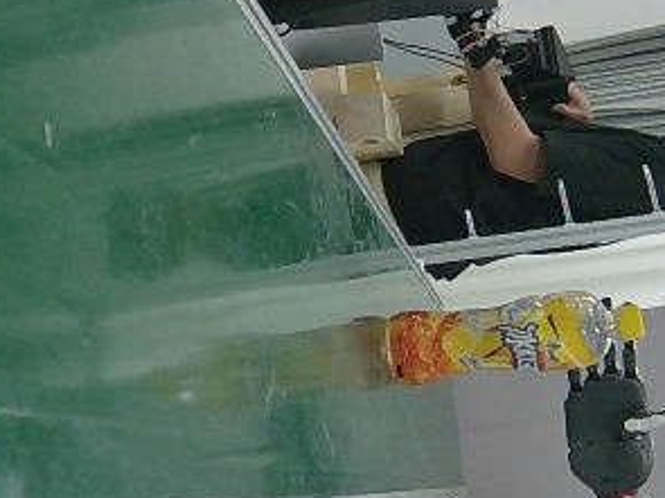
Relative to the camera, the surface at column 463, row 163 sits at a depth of 80.5 inches.
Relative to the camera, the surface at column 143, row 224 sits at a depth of 13.7 inches.
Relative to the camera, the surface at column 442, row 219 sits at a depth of 79.9 inches.
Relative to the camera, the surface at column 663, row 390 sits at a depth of 68.1 inches.
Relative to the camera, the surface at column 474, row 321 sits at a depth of 41.1 inches.
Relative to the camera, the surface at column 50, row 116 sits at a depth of 11.2 inches.
